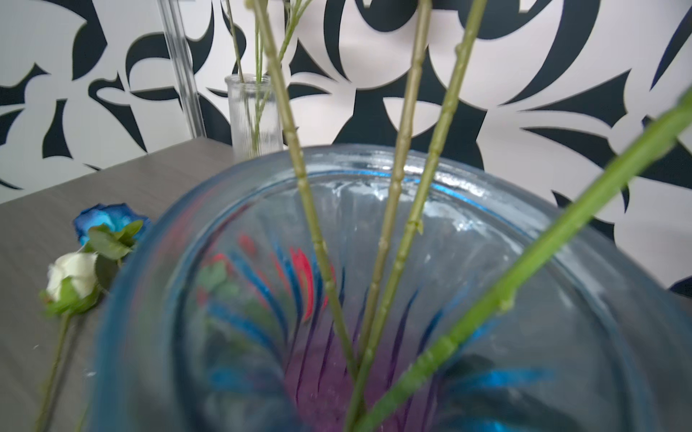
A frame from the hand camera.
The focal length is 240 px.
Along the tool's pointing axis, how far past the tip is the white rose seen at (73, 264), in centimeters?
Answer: 15.6 cm or so.
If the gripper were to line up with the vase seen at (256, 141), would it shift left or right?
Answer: Left, no doubt.
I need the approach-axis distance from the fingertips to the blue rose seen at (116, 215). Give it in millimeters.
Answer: 235 mm forward.
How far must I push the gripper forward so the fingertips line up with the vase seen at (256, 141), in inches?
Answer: About 11.7 in.
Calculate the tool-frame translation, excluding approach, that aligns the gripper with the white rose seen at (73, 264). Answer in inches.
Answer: Go 11.0 in left and 2.9 in down.
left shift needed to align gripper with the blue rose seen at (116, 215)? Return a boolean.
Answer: True
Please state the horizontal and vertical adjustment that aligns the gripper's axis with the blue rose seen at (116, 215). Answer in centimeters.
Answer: It's 28.5 cm left and 5.5 cm down.
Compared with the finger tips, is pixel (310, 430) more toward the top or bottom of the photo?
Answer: Pixel (310, 430) is nearer the bottom of the photo than the finger tips.
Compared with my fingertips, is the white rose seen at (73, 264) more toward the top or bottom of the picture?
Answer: The white rose seen at (73, 264) is nearer the top of the picture than the fingertips.
